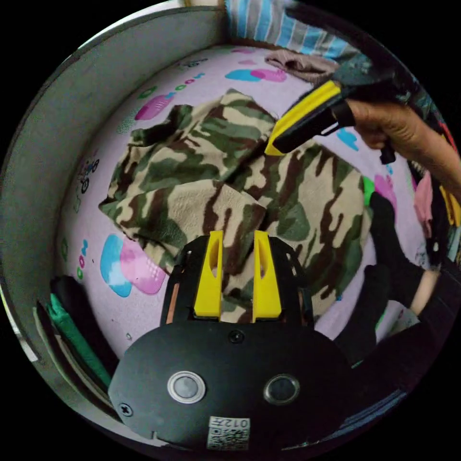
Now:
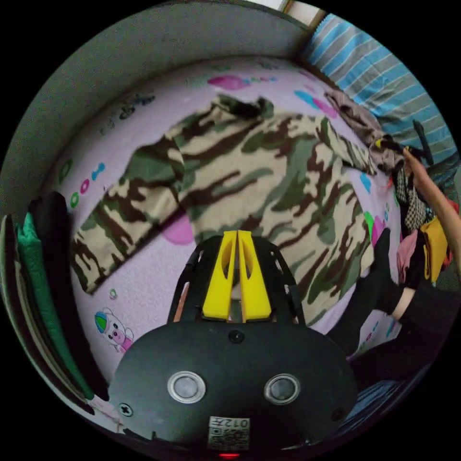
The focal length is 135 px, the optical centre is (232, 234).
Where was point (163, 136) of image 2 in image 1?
[107, 198]
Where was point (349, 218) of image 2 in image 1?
[329, 191]
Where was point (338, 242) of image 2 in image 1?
[316, 231]
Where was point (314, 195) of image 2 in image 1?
[262, 186]
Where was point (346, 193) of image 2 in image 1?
[313, 162]
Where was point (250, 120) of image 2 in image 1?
[170, 139]
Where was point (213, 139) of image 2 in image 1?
[142, 179]
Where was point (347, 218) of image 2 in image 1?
[324, 193]
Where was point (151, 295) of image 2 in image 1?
[144, 326]
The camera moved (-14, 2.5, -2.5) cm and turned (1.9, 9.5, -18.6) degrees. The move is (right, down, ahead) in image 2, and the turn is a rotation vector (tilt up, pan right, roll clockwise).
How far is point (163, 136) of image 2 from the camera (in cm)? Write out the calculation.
In image 1: (107, 198)
Lens distortion: too large to triangulate
Estimated depth ≈ 20.8 cm
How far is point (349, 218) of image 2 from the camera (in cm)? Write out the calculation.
In image 1: (329, 191)
Lens distortion: too large to triangulate
Estimated depth ≈ 26.3 cm
